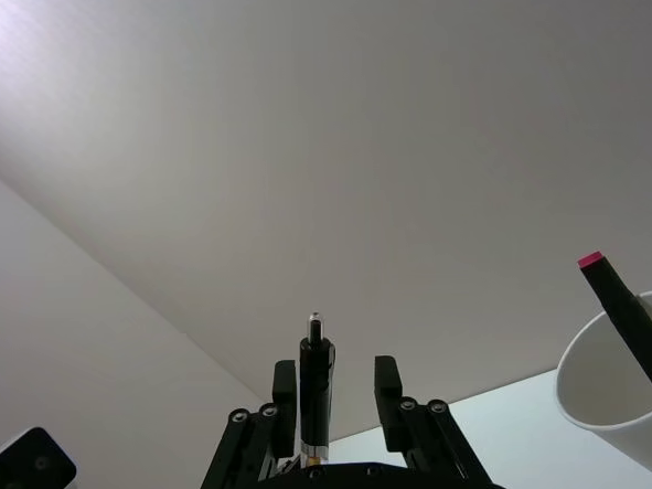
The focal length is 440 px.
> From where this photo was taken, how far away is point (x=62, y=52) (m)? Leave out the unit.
0.496
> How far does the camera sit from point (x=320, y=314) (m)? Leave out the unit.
0.602
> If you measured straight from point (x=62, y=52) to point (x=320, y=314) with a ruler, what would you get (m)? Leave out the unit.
0.447
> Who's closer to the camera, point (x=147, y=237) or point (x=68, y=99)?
point (x=68, y=99)
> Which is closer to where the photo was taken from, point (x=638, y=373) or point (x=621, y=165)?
point (x=638, y=373)
